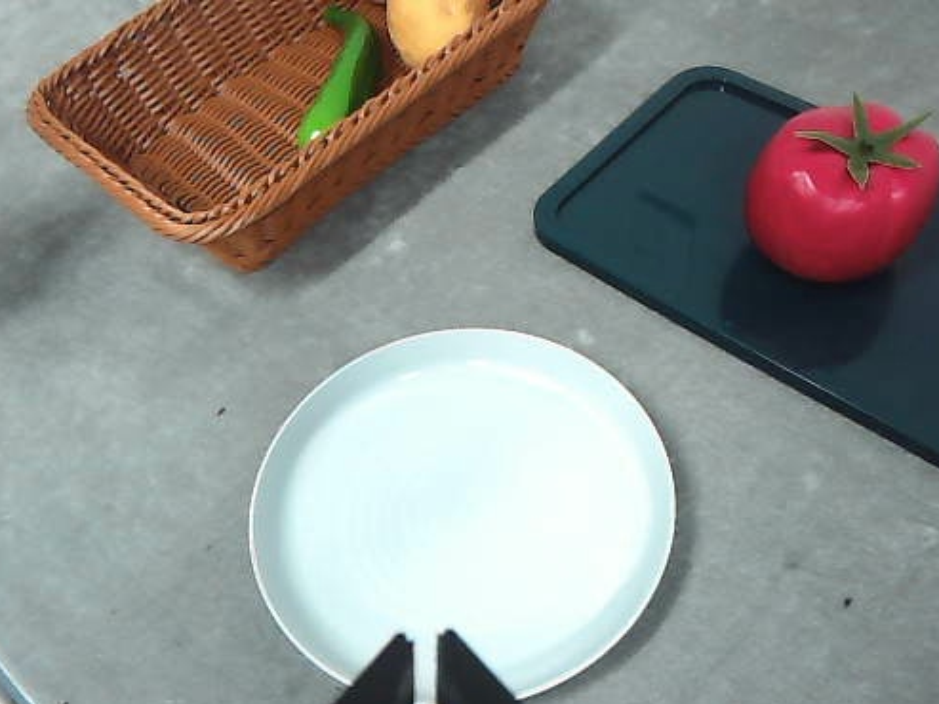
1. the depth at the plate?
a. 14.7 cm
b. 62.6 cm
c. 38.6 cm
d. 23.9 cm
c
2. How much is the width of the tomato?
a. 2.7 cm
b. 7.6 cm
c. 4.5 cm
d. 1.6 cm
b
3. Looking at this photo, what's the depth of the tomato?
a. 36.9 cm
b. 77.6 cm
a
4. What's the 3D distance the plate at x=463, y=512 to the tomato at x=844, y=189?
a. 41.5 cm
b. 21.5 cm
b
